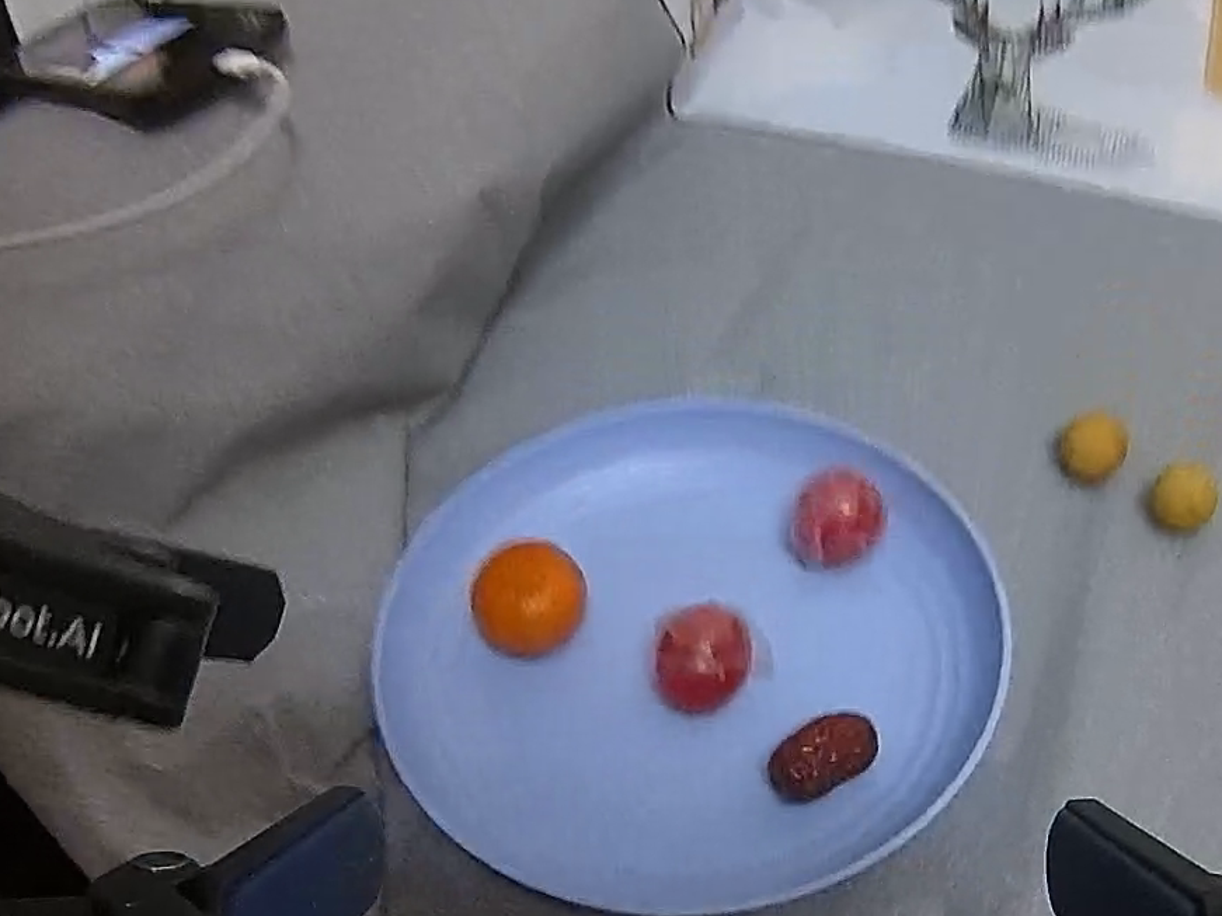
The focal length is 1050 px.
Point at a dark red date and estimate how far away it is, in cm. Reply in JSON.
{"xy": [821, 755], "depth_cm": 29.4}
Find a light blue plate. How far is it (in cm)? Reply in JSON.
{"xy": [909, 769], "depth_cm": 29.8}
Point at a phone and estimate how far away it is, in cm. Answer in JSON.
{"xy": [152, 61], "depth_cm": 33.2}
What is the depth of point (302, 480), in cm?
35.7
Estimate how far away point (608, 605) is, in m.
0.35
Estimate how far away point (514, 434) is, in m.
0.42
